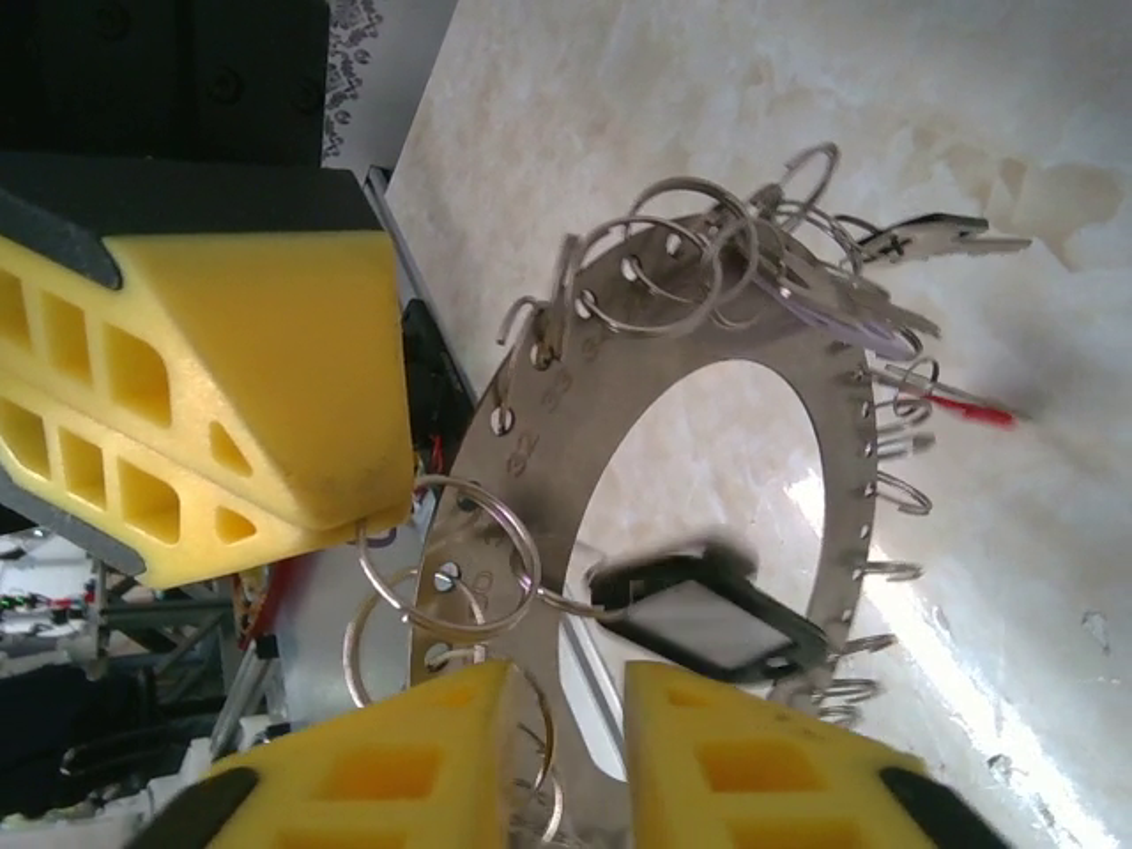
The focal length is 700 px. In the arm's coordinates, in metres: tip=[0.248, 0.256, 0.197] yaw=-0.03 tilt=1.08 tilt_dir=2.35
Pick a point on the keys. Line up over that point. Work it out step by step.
Keys: at (920, 230)
Spot straight below the gripper: (1075, 625)
Gap right in the picture ≈ -0.029 m
Gap up in the picture ≈ 0.135 m
Picture right, in the arm's axes = (cos(yaw), sin(yaw)) = (cos(-0.03), sin(-0.03)) = (1.000, -0.030)
Picture up, in the arm's axes = (-sin(yaw), cos(yaw)) = (0.030, 1.000)
Move = gap right × picture right + gap up × picture up = -0.029 × (1.000, -0.030) + 0.135 × (0.030, 1.000) = (-0.025, 0.136) m
Goal = tip + move = (0.248, 0.256) + (-0.025, 0.136) = (0.223, 0.392) m
Distance to move = √((-0.025)² + 0.136²) = 0.138 m
Lined up already (within 0.02 m)? 0.138 ≥ 0.02, so no
